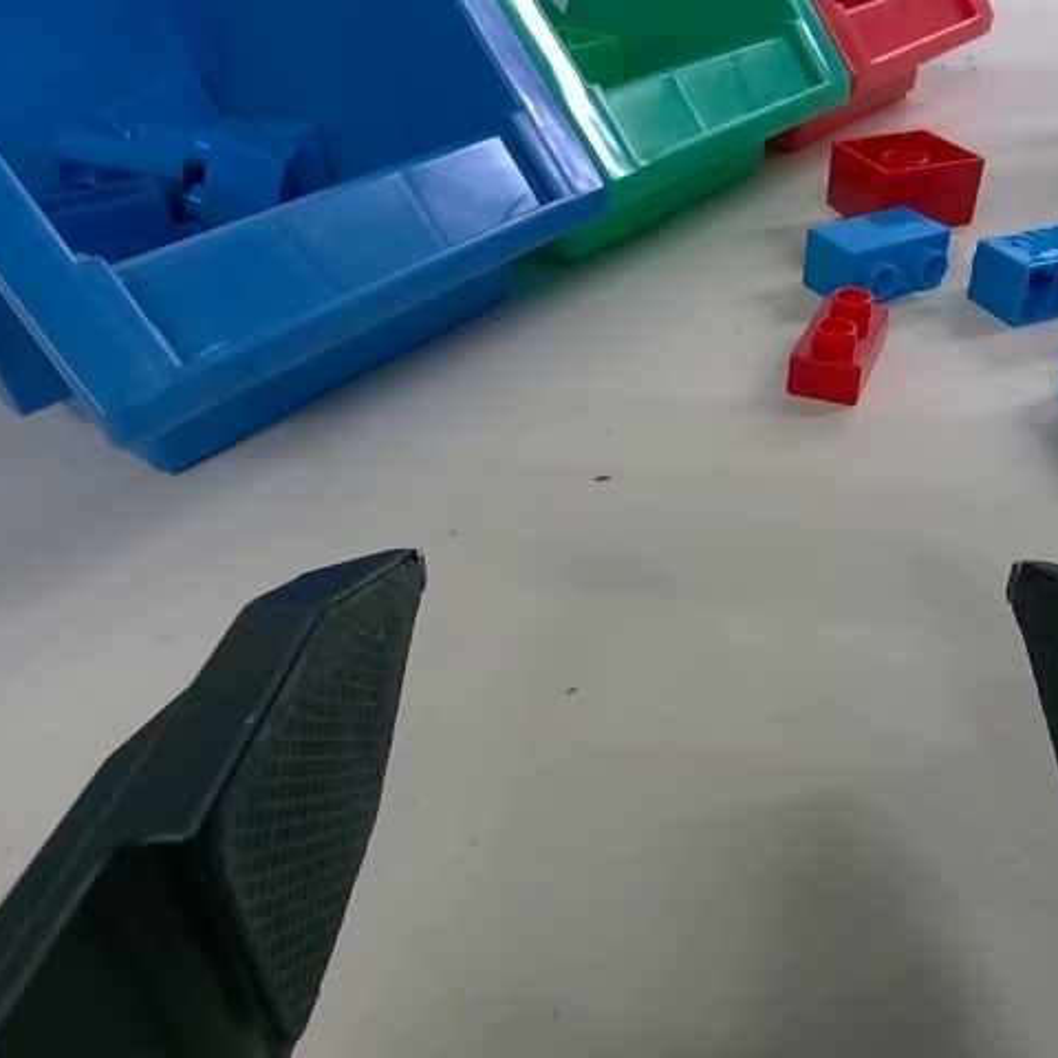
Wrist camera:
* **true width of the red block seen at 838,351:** 0.6 in
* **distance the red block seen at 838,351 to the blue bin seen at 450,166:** 3.6 in
